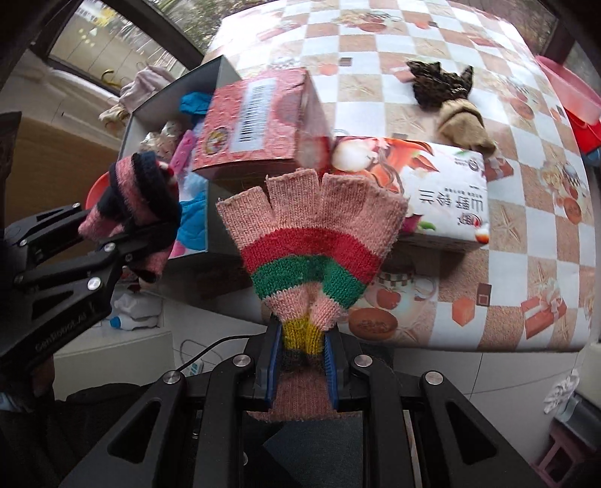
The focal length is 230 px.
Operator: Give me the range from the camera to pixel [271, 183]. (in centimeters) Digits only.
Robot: 11.7
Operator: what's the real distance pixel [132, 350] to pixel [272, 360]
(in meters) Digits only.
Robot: 1.099
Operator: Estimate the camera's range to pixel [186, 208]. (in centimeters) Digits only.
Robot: 24.7
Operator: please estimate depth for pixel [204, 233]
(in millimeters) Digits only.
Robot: 255
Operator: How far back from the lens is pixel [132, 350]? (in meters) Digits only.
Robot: 0.776
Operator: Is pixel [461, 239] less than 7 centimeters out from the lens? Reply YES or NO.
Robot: NO
